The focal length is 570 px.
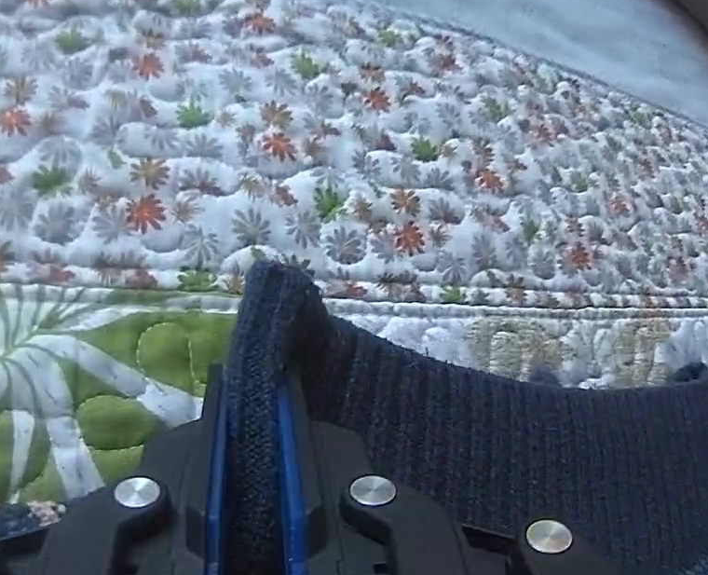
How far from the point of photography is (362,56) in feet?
0.833

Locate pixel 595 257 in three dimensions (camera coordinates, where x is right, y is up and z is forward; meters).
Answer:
(0.125, 0.013, 0.276)

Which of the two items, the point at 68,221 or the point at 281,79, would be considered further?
the point at 281,79

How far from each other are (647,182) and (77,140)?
12.73 inches

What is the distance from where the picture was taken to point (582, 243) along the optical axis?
10.80 inches

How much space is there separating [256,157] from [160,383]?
9.2 centimetres

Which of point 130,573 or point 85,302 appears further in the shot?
point 85,302

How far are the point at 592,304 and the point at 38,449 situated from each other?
0.242m

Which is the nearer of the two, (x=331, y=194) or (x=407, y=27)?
(x=331, y=194)

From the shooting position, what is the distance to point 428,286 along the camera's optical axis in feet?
0.729

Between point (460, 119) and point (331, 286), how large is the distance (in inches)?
4.61

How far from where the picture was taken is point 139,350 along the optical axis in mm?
163

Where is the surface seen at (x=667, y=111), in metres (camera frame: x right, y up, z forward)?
(0.247, 0.125, 0.379)

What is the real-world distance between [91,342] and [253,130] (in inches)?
4.07

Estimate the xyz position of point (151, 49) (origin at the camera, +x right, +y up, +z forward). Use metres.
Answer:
(-0.080, 0.096, 0.206)

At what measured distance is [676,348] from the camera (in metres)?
0.285

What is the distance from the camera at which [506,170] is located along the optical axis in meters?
0.266

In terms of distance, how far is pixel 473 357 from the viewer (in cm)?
22.0

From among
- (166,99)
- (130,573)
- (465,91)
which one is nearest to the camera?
(130,573)

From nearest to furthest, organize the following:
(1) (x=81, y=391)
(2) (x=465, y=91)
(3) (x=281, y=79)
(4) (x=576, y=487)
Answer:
(1) (x=81, y=391), (4) (x=576, y=487), (3) (x=281, y=79), (2) (x=465, y=91)

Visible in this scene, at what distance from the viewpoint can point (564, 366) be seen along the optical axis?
0.791ft

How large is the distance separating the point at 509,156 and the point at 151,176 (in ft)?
0.566

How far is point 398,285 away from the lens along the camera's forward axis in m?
0.216
